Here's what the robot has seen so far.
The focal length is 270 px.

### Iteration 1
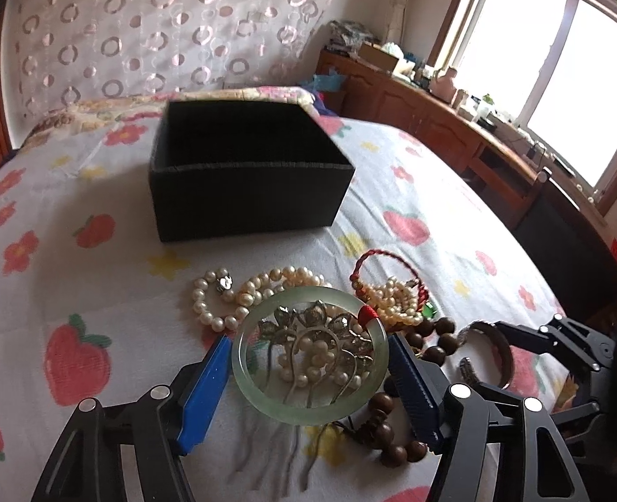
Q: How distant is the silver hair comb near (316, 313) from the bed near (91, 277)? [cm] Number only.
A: 14.4
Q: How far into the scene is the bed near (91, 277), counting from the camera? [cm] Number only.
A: 13.2

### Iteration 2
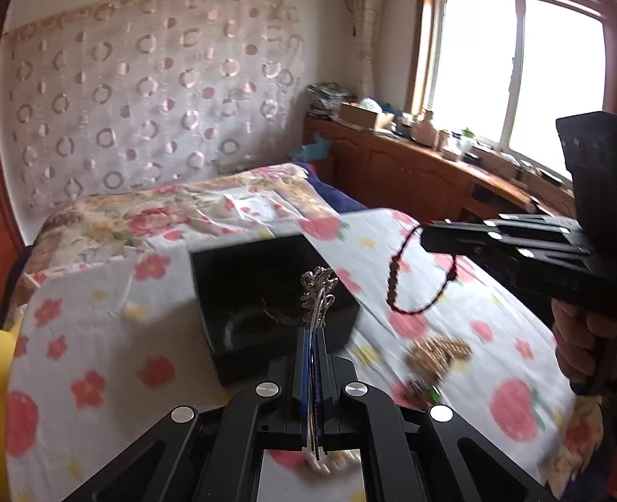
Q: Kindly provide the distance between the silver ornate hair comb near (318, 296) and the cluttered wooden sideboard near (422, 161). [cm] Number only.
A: 148.8
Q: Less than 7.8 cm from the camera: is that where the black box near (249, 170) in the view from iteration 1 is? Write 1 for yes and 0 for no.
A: 0
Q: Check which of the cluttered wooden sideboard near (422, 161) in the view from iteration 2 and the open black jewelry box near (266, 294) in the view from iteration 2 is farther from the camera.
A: cluttered wooden sideboard
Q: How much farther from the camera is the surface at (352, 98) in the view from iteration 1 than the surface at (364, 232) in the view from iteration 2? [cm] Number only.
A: 124.1
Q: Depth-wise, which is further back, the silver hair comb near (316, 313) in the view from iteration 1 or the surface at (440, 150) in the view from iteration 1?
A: surface at (440, 150) in the view from iteration 1
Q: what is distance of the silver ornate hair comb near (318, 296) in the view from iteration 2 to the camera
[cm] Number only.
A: 13.7
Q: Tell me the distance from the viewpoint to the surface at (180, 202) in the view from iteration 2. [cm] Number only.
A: 109.8
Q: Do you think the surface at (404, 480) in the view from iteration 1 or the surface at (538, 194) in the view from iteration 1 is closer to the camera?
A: surface at (404, 480) in the view from iteration 1
